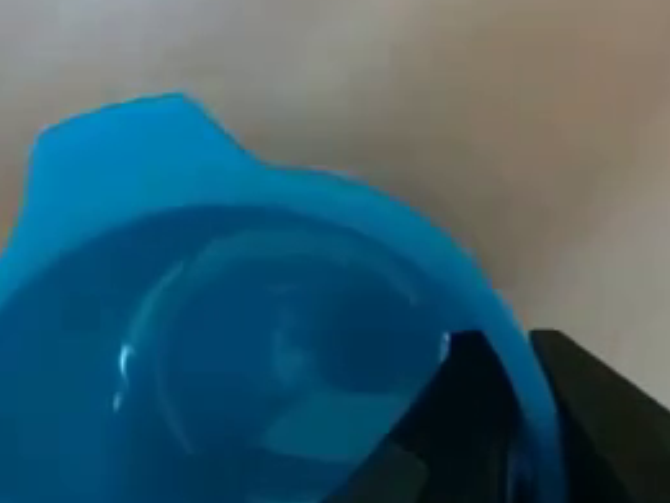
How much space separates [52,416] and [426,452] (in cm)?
5.4

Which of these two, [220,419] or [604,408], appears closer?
[604,408]

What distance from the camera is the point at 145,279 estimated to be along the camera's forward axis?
0.11m

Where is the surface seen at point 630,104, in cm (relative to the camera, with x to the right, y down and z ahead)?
(3.7, -1.9, 10.1)

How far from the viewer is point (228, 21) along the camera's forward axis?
0.10 m

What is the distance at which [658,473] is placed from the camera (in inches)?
2.56

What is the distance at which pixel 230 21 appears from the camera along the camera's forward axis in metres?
0.10

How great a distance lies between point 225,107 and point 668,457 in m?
0.06

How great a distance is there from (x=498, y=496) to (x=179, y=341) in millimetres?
58

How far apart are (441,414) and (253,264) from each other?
1.50 inches

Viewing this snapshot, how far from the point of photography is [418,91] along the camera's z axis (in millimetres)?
102

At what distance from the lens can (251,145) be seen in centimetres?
10.4

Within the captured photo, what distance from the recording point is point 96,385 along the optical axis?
0.11 m

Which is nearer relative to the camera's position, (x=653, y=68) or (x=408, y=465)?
(x=408, y=465)

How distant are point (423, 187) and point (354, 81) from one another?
1.6 centimetres

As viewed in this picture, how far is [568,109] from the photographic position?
0.10m

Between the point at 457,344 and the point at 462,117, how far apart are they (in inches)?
1.10

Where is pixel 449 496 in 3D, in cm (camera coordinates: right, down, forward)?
(0.9, 1.9, 6.3)

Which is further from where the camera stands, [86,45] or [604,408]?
[86,45]

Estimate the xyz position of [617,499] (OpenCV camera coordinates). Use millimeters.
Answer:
(23, 20, 65)

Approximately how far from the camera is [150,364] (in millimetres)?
112
